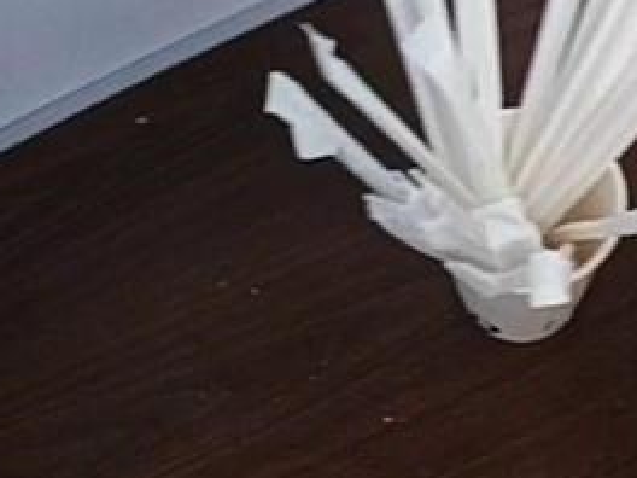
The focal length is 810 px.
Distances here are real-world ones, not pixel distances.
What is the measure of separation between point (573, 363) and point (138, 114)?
0.33 metres

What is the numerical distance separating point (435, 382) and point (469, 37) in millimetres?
191

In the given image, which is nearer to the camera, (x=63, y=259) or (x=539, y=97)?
(x=539, y=97)

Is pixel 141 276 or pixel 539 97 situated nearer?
pixel 539 97

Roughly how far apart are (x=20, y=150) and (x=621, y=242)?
1.354ft

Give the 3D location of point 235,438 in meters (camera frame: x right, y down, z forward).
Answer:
(-0.045, 0.109, 0.435)

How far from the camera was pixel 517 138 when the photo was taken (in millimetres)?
351

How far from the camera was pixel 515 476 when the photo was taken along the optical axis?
15.47 inches

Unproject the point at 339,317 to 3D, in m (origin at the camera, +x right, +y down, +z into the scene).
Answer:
(0.011, 0.044, 0.453)

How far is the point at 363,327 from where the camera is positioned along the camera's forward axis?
1.466ft

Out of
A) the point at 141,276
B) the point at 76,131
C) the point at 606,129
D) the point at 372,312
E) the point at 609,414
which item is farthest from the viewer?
the point at 76,131

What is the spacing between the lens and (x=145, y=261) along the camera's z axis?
49.7 cm

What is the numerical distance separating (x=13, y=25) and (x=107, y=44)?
0.07 meters

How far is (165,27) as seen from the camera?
57.3cm

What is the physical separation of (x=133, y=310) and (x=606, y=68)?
31.1 cm

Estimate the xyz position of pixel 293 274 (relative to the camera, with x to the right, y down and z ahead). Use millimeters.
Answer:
(-15, 20, 470)

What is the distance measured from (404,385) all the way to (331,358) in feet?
0.14

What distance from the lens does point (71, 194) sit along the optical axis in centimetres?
53.4

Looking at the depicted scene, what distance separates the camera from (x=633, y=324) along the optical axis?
411mm

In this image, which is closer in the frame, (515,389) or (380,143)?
(515,389)

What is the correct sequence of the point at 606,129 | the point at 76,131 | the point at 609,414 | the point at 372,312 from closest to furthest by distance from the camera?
the point at 606,129
the point at 609,414
the point at 372,312
the point at 76,131

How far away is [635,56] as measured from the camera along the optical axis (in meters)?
0.28

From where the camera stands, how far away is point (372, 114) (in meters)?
0.27
